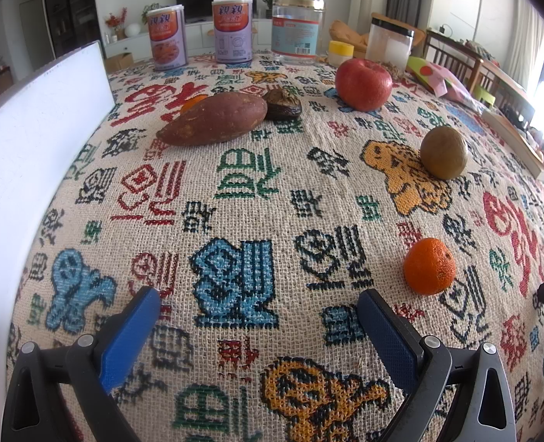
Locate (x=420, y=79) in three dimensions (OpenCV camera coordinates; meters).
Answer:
(0.312, -0.290, 0.359)

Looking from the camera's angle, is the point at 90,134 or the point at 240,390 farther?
the point at 90,134

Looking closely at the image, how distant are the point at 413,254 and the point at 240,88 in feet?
0.851

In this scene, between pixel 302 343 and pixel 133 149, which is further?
pixel 133 149

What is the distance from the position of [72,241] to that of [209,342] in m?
0.117

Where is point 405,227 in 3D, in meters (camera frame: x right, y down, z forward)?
(0.090, 0.004, 0.143)

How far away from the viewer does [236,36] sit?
28.8cm

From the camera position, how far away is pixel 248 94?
0.567ft

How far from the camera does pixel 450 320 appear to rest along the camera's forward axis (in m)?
0.103

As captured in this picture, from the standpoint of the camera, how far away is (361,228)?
0.140m

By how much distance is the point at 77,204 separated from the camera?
14.0cm

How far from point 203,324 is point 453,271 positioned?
133 mm

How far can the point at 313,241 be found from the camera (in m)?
0.133

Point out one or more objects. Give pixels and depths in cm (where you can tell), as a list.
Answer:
- round olive-brown fruit (446, 152): 15.5 cm
- large red apple (364, 85): 20.9 cm
- woven cream tablecloth (245, 206): 14.5 cm
- long reddish-brown sweet potato (214, 120): 16.3 cm
- gold lid (299, 3)
- flat white board (13, 168)

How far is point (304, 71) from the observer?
1.035ft

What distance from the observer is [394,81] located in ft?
1.140
